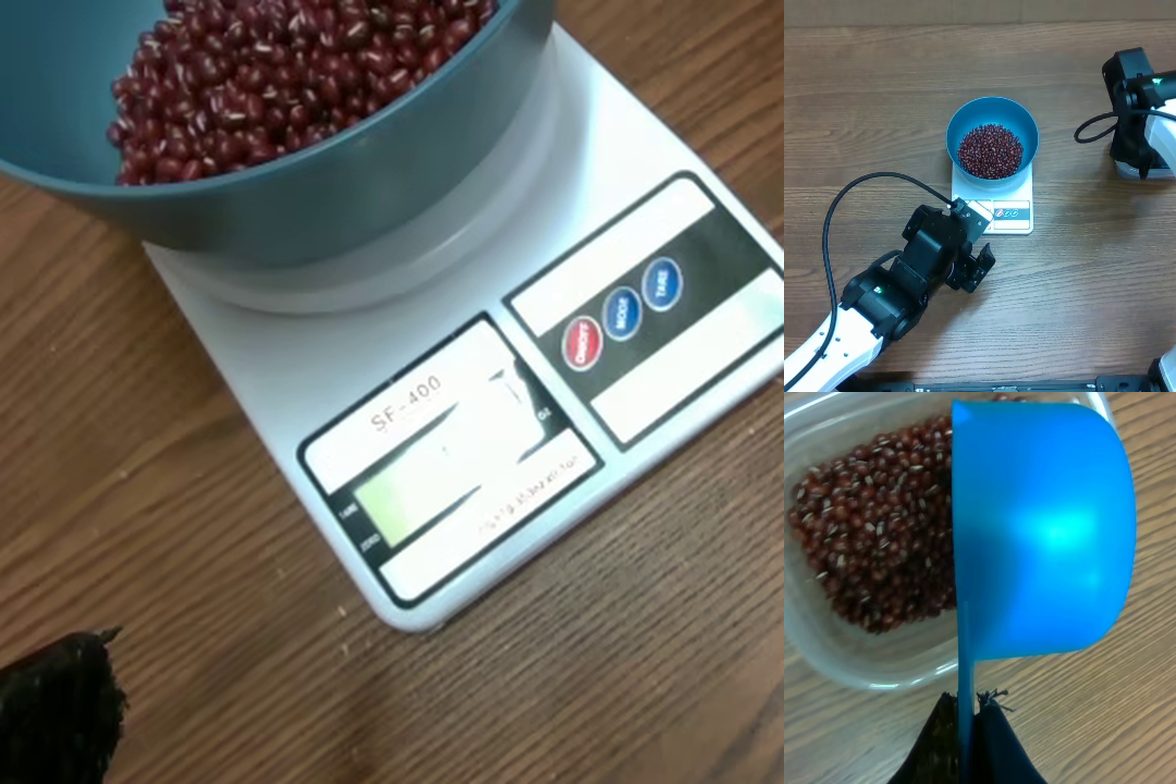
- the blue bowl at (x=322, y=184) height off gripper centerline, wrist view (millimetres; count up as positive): 48
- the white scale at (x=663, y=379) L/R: right
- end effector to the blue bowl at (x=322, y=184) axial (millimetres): 85
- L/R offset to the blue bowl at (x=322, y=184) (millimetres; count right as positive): -32
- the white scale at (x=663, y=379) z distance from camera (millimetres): 205
